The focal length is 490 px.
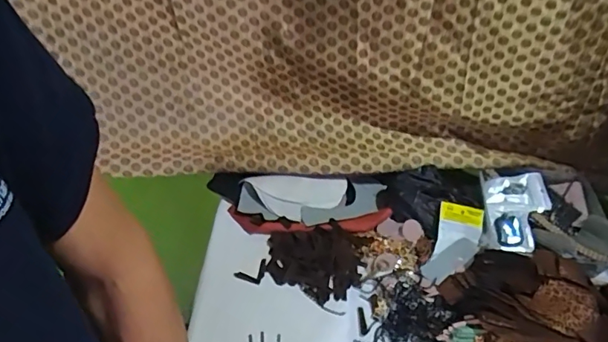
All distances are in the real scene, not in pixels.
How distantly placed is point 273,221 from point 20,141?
56.0 cm

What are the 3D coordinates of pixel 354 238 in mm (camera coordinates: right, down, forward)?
(84, 111, 803)

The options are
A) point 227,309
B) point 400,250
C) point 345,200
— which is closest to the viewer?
point 227,309

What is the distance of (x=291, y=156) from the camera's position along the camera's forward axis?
2.774ft

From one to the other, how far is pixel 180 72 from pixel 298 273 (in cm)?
41.5

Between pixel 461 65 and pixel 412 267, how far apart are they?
335 mm

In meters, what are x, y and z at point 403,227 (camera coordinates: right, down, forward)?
(0.164, 0.093, 0.797)

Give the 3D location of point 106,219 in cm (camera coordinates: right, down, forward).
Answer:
(-14.5, 3.6, 35.8)

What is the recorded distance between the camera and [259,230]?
812 millimetres

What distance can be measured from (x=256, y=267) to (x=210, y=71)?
0.359 m

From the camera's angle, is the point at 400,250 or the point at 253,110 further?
the point at 253,110

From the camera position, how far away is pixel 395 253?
30.66 inches

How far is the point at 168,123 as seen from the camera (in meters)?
0.886

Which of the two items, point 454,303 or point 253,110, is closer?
point 454,303

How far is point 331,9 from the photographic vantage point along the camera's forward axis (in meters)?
0.757

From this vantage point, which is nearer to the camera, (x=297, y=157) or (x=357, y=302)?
(x=357, y=302)

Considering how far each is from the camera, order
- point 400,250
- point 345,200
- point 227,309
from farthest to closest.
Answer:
point 345,200 → point 400,250 → point 227,309

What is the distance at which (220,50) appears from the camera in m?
0.837

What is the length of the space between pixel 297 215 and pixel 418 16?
0.373 metres

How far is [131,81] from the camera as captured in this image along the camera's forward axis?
86.1 centimetres

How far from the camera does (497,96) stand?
812 mm

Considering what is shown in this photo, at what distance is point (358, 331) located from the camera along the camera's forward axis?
0.696 metres

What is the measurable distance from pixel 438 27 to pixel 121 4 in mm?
514
